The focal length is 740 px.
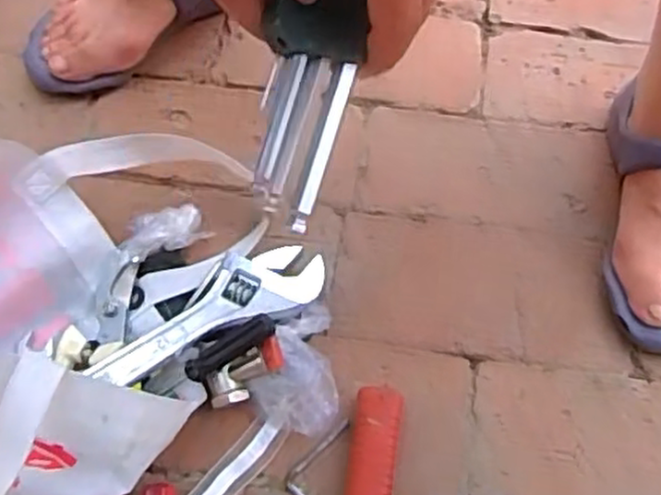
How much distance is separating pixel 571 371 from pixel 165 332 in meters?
0.301

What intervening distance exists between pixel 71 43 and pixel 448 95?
335mm

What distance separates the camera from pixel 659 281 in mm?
548

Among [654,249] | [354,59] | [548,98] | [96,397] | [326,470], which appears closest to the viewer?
[354,59]

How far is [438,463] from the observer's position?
503 mm

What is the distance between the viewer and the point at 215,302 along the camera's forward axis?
0.530 m

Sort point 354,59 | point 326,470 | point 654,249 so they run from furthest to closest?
point 654,249
point 326,470
point 354,59

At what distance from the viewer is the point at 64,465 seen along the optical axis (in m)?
0.451

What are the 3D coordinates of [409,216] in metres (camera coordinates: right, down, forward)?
(0.066, -0.025, 0.621)

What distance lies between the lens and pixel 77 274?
539 millimetres

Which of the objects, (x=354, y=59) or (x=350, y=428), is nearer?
(x=354, y=59)

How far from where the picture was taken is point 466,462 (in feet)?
1.666

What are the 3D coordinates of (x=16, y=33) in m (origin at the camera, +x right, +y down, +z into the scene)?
(-0.287, -0.193, 0.714)

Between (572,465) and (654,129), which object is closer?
(572,465)

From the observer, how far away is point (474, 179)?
2.131 ft

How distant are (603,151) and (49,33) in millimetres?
501

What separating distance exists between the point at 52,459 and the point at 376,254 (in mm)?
286

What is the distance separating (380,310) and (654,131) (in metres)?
0.251

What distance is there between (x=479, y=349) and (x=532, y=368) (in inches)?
1.66

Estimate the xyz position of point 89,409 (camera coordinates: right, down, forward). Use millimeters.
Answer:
(-142, 96, 431)

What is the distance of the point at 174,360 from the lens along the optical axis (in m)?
0.508

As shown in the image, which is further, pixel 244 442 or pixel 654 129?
pixel 654 129

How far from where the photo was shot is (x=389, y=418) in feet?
1.648
